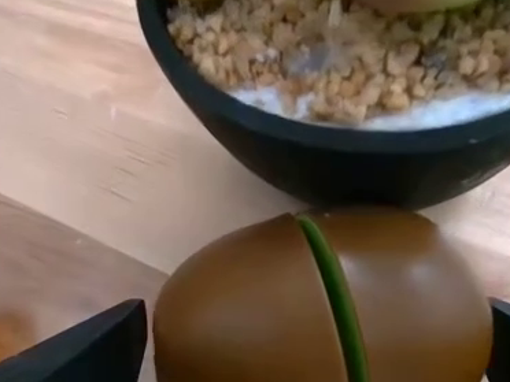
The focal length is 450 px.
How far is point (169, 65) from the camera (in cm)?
8.4
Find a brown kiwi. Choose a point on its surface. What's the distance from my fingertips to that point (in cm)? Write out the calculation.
Where the fingertips would meet: at (317, 316), depth ≈ 10.9 cm
Brown kiwi: at (322, 341), depth ≈ 7.2 cm
Forward = object depth - fingertip depth = 7.2 - 10.9 = -3.7 cm
Right of the fingertips ≈ -0.3 cm
Down from the fingertips ≈ -0.2 cm
Total distance = √(forward² + right² + down²) = √((-3.7)² + (-0.3)² + (-0.2)²) = 3.7 cm
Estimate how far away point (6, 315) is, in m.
0.129
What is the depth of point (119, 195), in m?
0.141
